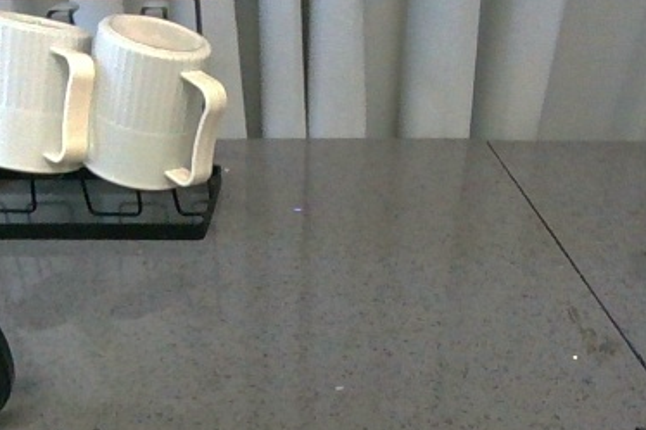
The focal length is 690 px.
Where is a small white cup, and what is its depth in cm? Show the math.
Position in the image: (159, 107)
Opposite edges: (153, 189), (163, 19)
Apparent span = √((163 - 153)² + (189 - 19)²) = 170 px
Physical span ≈ 11.3 cm
Distance = focal length · physical span / apparent span = 690 · 11.3 / 170 = 45.9 cm
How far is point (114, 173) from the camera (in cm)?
46.0
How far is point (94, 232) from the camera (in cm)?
51.2
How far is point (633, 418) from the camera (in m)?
0.333
